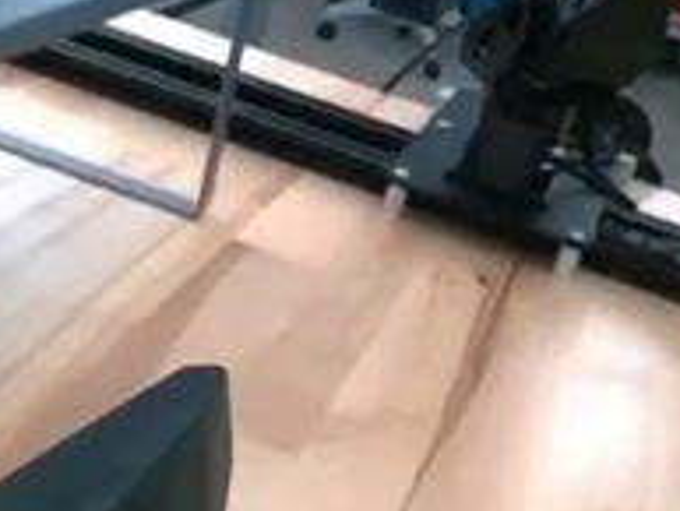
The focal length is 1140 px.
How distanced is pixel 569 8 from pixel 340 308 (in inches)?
8.07

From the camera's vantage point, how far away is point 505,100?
0.659 m

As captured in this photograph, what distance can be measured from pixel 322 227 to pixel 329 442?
192 millimetres

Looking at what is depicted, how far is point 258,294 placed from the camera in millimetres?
554

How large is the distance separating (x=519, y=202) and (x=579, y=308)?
0.274 feet

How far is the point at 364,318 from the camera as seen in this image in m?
0.556

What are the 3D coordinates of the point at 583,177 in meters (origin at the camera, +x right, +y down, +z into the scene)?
(0.150, -0.048, 0.695)

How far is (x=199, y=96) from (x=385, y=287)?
206mm

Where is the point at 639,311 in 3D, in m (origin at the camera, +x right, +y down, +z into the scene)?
(0.169, 0.032, 0.637)

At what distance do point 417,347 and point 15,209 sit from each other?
8.27 inches

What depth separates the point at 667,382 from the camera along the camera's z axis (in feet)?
1.867

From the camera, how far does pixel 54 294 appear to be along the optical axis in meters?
0.513

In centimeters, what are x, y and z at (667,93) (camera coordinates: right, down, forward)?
(123.3, -61.0, 422.2)

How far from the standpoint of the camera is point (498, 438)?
493mm

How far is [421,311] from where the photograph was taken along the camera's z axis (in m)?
0.577

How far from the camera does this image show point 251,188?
2.161 ft

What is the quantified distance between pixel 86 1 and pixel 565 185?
0.380 meters

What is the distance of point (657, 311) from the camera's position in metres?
0.644
